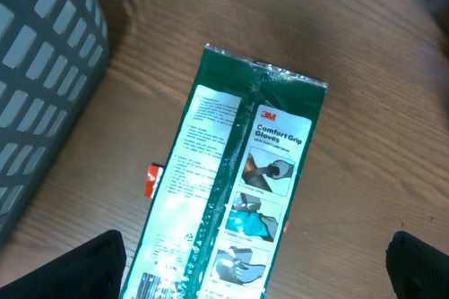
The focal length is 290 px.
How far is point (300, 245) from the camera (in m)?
0.319
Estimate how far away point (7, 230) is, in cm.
28.2
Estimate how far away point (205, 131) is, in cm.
30.2
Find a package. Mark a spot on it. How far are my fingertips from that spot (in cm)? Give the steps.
Where the fingertips would meet: at (251, 248), depth ~ 9.5 cm
Package: at (204, 257), depth ~ 28.5 cm
Ahead = object depth - fingertip depth = 28.5 - 9.5 = 19.0 cm
Right of the fingertips ~ -4.8 cm
Down from the fingertips ~ 7.7 cm
Distance = sqrt(ahead**2 + right**2 + down**2) = sqrt(19.0**2 + (-4.8)**2 + 7.7**2) = 21.1 cm
